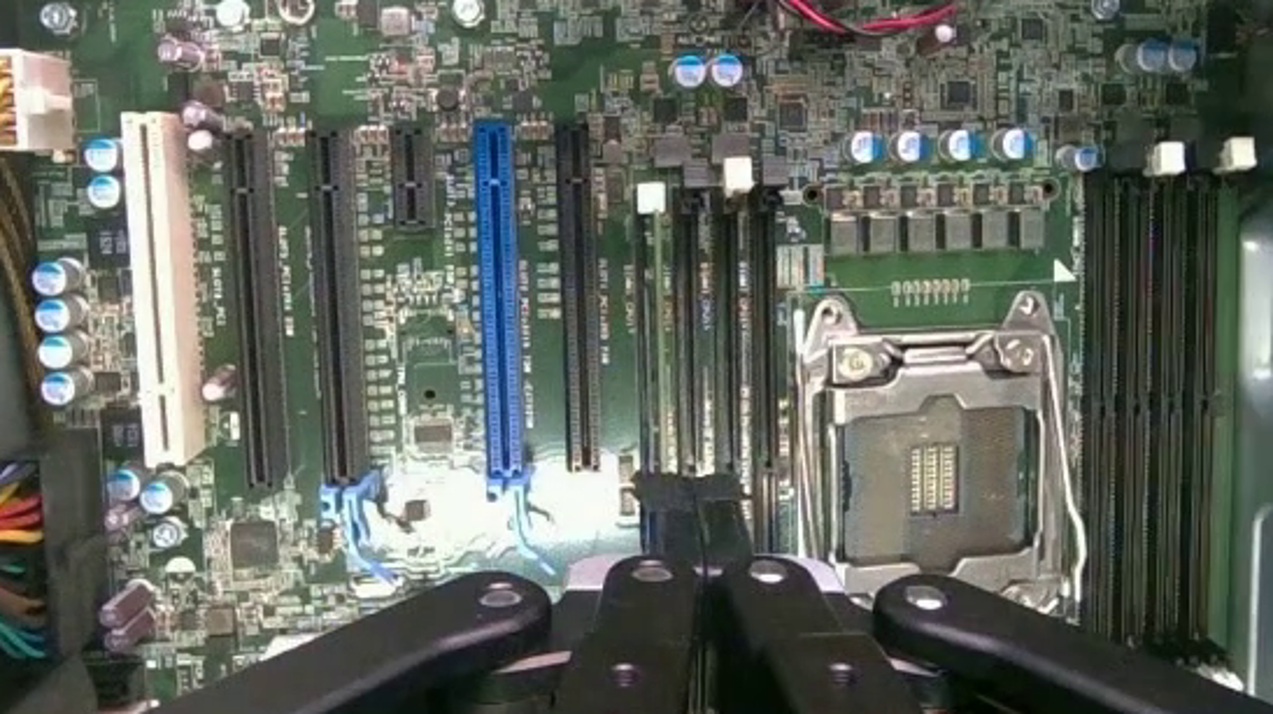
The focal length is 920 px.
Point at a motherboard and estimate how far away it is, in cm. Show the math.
Location: (438, 252)
Edge pixels: (50, 336), (1083, 258)
Span in the image = sqrt((1083 - 50)^2 + (336 - 258)^2) = 1036 px
Real span ≈ 27.2 cm
Depth = focal length * real span / span in the image = 920 * 27.2 / 1036 = 24.2 cm
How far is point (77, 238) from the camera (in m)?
0.23
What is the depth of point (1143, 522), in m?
0.26
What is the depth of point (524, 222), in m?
0.24
